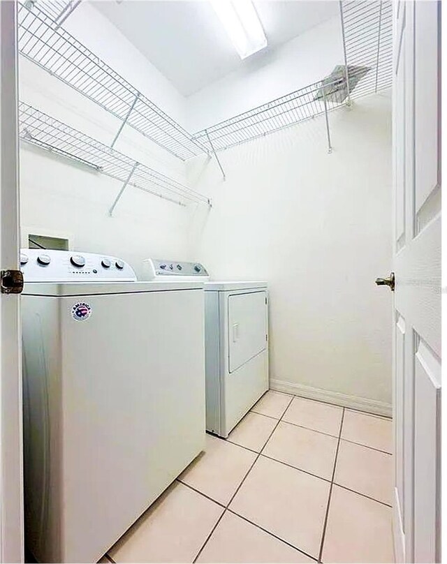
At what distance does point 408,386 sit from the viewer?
0.60 meters

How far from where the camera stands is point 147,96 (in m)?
2.07

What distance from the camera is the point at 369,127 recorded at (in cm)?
168

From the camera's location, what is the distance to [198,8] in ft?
5.69

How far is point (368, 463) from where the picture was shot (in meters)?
1.22

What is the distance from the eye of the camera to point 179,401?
3.67ft

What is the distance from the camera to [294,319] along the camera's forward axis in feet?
6.44

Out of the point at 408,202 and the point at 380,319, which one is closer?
the point at 408,202

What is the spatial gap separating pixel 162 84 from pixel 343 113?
1.60 m

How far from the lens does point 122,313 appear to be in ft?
2.82

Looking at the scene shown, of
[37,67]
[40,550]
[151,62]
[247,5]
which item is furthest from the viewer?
[151,62]

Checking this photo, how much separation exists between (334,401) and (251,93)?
8.54 ft

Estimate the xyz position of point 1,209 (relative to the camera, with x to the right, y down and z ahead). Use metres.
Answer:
(-0.46, -0.15, 0.51)

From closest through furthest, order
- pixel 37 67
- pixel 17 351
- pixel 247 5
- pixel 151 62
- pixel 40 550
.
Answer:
pixel 17 351, pixel 40 550, pixel 37 67, pixel 247 5, pixel 151 62

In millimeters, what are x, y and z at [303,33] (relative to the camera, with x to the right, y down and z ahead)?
(627, -1947, 1927)

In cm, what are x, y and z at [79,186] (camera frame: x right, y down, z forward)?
(-91, -61, 156)

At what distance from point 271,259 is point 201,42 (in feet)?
5.95

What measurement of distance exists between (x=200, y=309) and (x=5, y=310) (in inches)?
32.6

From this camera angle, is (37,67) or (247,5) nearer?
(37,67)

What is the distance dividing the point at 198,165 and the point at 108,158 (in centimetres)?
95

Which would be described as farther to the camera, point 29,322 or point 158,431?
point 158,431

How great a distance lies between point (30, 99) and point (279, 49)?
190 cm

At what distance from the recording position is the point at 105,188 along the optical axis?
1.71m
